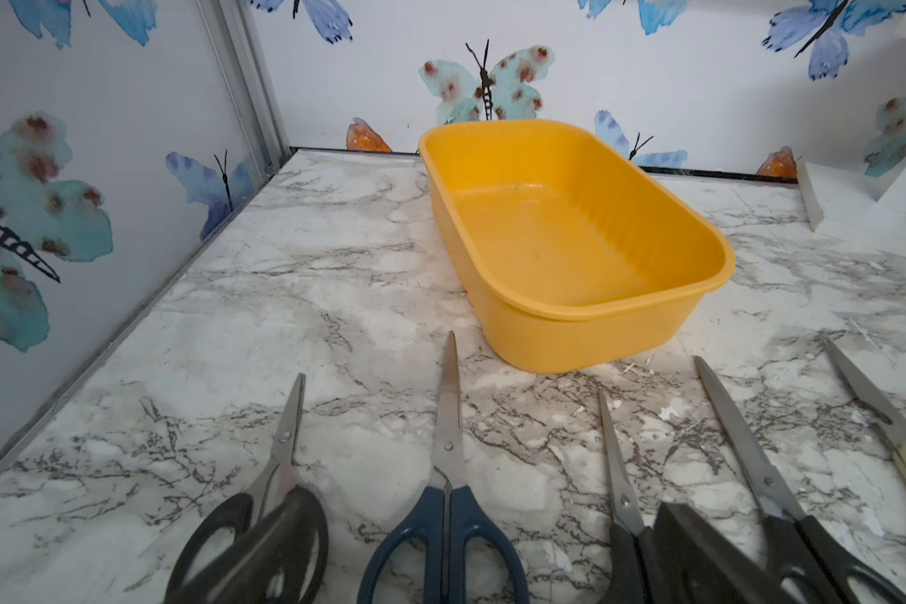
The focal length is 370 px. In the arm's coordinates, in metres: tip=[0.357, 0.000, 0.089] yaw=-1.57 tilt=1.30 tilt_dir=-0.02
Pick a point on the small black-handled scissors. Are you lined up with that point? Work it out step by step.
Small black-handled scissors: pixel (235, 515)
Going straight down, the gripper lands at: (470, 599)
Offset right in the image ≈ -0.106 m
Offset up in the image ≈ 0.027 m
Image right, in the arm's axes = (cos(yaw), sin(yaw)) = (cos(-1.57), sin(-1.57)) = (0.001, -1.000)
Image up, in the arm's axes = (-sin(yaw), cos(yaw)) = (1.000, 0.001)
Move = offset right × image right + offset up × image up = -0.106 × (0.001, -1.000) + 0.027 × (1.000, 0.001) = (0.027, 0.106) m
Goal = tip + move = (0.357, 0.000) + (0.027, 0.106) = (0.384, 0.106) m
Distance to move = √(0.027² + 0.106²) = 0.109 m
Lined up (within 0.02 m)? 0.109 ≥ 0.02, so no
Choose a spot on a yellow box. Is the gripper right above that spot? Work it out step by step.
Yellow box: pixel (588, 263)
Going straight down, the gripper lands at: (470, 599)
Offset right in the image ≈ 0.095 m
Offset up in the image ≈ 0.222 m
Image right, in the arm's axes = (cos(yaw), sin(yaw)) = (cos(-1.57), sin(-1.57)) = (0.001, -1.000)
Image up, in the arm's axes = (-sin(yaw), cos(yaw)) = (1.000, 0.001)
Move = offset right × image right + offset up × image up = 0.095 × (0.001, -1.000) + 0.222 × (1.000, 0.001) = (0.222, -0.095) m
Goal = tip + move = (0.357, 0.000) + (0.222, -0.095) = (0.579, -0.095) m
Distance to move = √(0.222² + (-0.095)²) = 0.241 m
Lined up (within 0.02 m)? 0.241 ≥ 0.02, so no
